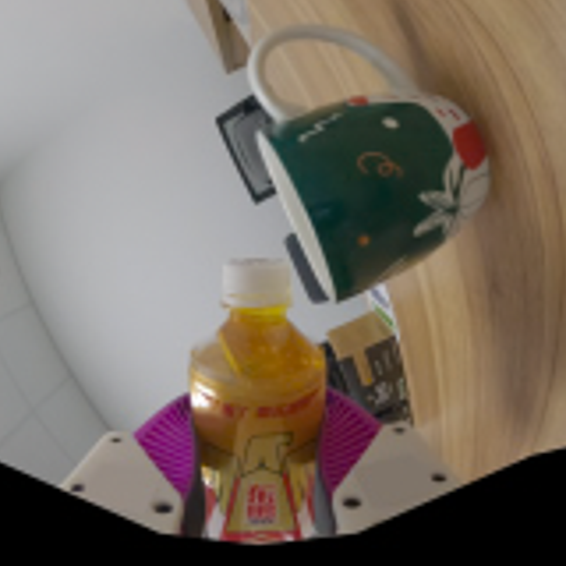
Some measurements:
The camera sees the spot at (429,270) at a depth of 238 millimetres.
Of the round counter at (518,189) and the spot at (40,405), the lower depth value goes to the round counter at (518,189).
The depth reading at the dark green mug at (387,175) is 97 millimetres.
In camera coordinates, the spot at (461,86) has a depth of 99 millimetres.
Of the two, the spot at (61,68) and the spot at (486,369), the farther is the spot at (61,68).
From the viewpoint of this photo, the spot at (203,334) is 1691 millimetres away.
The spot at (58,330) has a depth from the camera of 1663 millimetres.
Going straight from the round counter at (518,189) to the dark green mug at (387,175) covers 67 millimetres.
